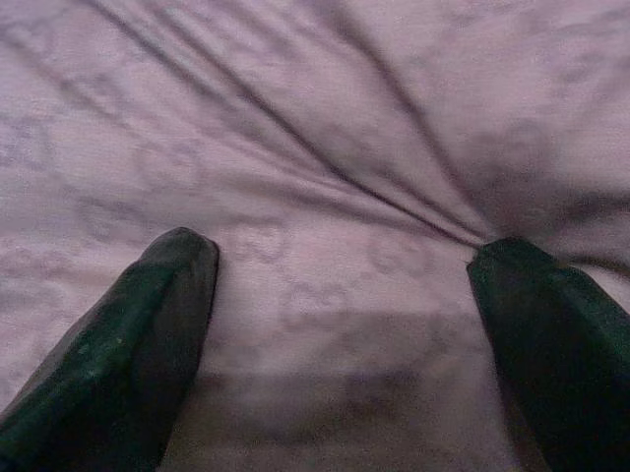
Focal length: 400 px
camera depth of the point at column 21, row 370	91 millimeters.
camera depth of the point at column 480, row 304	94 millimeters.
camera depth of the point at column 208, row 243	92 millimeters.
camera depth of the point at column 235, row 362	90 millimeters.
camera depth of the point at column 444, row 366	91 millimeters.
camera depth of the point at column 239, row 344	91 millimeters.
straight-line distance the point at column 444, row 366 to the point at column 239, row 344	47 millimeters.
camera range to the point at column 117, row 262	99 millimeters.
